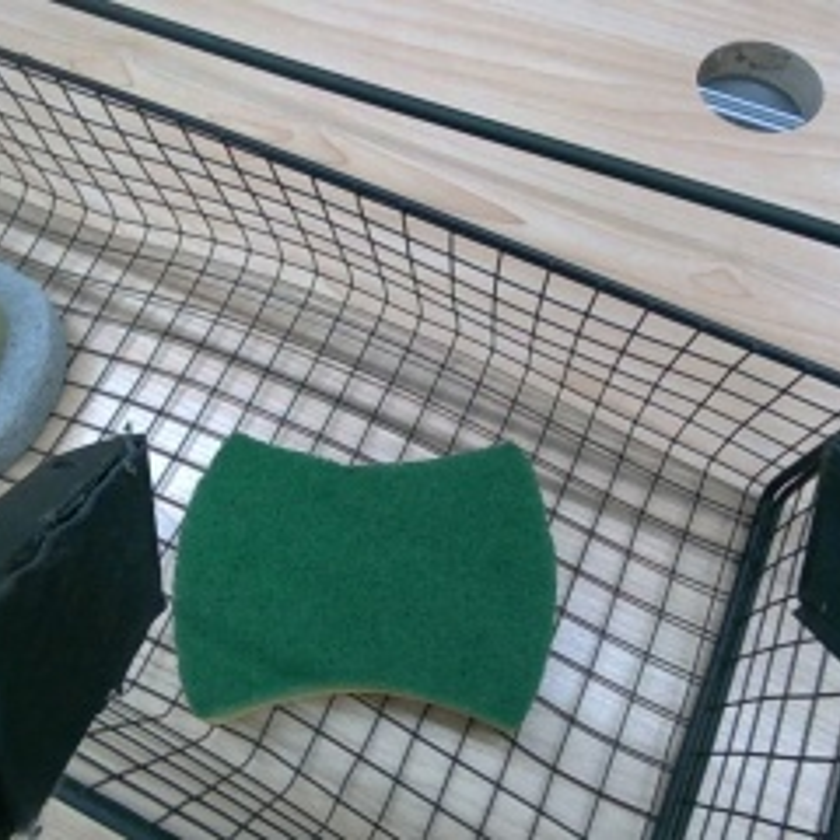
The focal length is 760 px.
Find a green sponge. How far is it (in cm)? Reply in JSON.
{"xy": [369, 572], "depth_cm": 19.9}
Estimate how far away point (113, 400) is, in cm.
25.0
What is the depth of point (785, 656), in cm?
21.5
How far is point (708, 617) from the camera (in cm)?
21.9
